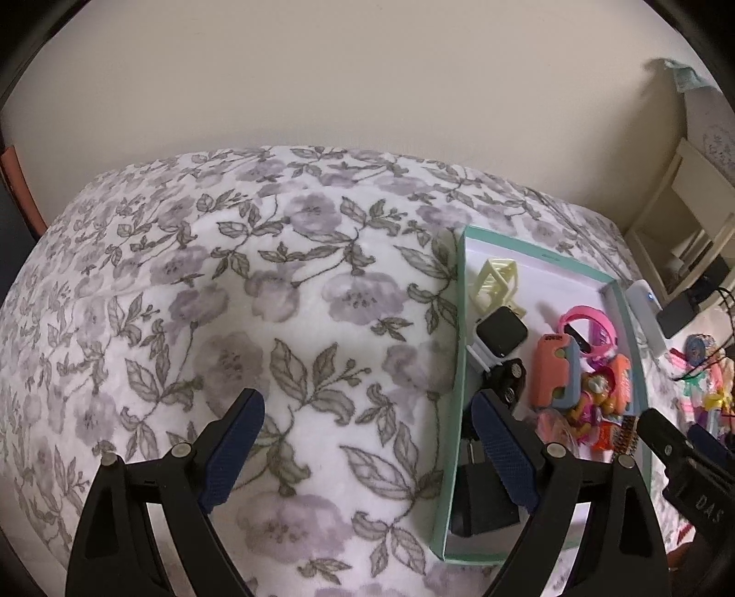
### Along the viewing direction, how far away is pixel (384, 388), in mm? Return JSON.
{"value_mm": 208}

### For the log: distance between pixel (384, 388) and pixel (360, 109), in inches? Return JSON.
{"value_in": 16.3}

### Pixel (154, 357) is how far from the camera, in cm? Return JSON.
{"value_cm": 20.3}

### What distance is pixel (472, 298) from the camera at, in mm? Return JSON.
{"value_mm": 254}

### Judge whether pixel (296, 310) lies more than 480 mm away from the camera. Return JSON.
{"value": false}

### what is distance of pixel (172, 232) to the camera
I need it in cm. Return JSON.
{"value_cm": 29.0}

